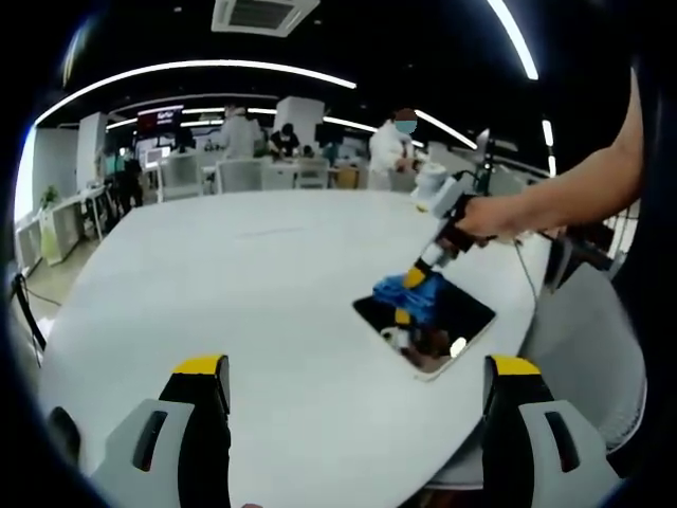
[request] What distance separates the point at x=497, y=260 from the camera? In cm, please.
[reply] 63.9 cm
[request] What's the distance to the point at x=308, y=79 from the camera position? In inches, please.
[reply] 149.0 in
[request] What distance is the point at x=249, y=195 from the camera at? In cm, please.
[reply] 101.3 cm
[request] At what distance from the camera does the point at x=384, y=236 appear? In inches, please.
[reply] 26.5 in
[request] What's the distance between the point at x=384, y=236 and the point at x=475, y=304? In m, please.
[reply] 0.361 m
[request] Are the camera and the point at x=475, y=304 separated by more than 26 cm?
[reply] yep
